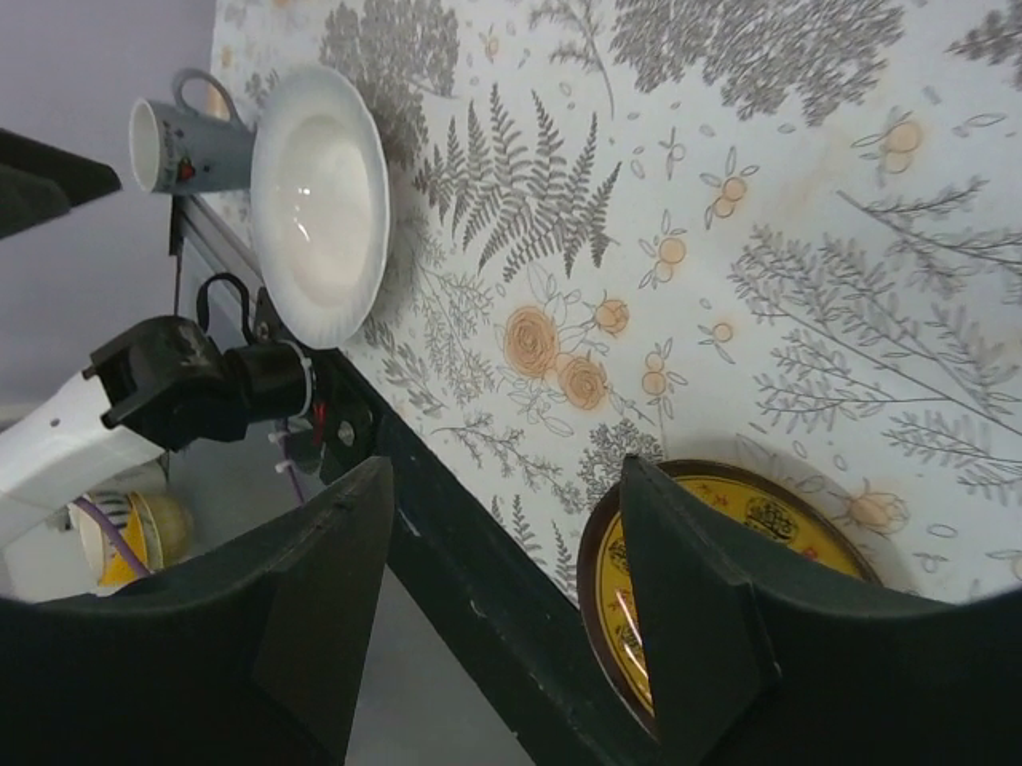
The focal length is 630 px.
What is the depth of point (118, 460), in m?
0.430
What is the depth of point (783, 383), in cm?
25.2
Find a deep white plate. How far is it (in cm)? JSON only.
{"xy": [321, 192], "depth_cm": 44.7}
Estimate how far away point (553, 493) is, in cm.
35.1
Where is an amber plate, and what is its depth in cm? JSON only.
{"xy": [754, 501], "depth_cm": 26.0}
